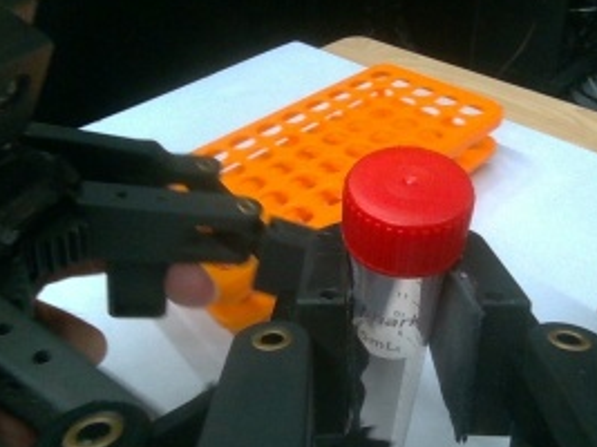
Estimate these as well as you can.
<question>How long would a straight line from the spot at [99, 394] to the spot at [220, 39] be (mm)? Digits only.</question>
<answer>1291</answer>
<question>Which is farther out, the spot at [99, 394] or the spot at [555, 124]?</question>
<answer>spot at [555, 124]</answer>
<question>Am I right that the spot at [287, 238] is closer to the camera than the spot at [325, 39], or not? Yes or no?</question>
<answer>Yes.</answer>
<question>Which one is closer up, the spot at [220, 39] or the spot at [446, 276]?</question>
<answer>spot at [446, 276]</answer>
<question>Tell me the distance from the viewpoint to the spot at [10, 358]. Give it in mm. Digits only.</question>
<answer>83</answer>
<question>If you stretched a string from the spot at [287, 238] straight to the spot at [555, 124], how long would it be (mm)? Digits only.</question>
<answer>391</answer>
